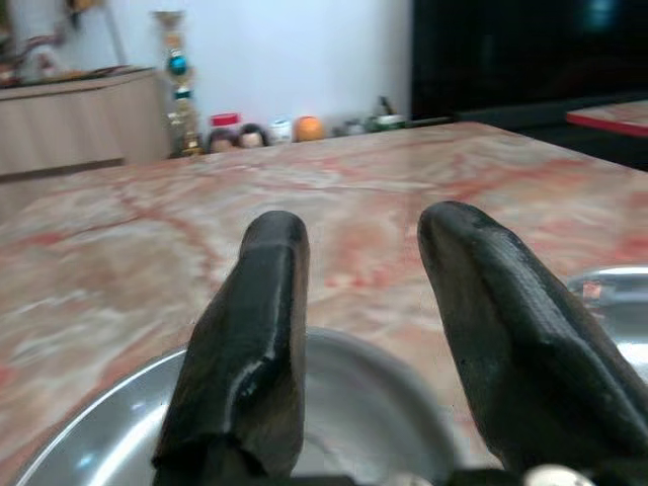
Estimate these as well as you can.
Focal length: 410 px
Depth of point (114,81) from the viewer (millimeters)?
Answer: 885 mm.
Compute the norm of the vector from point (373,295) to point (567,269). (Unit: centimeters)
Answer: 16.5 cm.
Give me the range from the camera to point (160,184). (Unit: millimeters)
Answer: 688 mm.
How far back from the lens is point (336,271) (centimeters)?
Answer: 36.9 cm.
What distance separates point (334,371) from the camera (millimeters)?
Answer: 228 mm.
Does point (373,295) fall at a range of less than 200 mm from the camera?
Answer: No.
